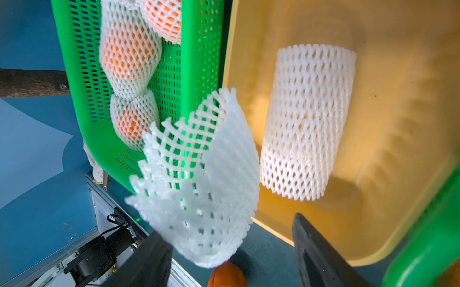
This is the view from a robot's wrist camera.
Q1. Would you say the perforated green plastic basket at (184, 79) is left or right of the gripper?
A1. Left.

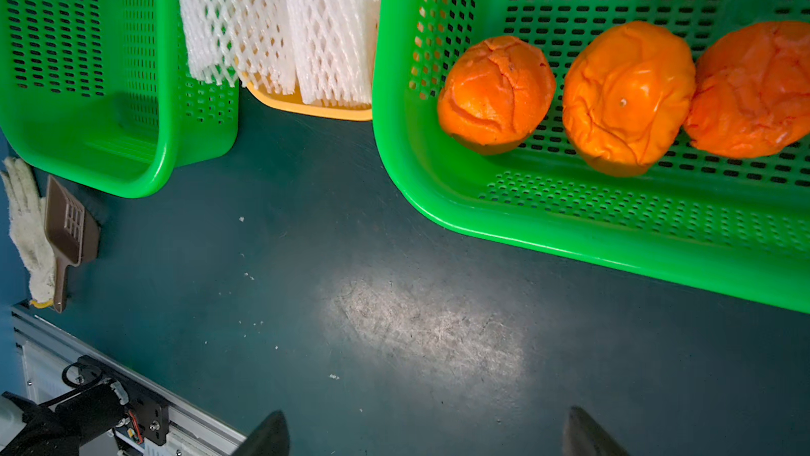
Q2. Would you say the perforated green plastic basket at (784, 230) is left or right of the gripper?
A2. Right.

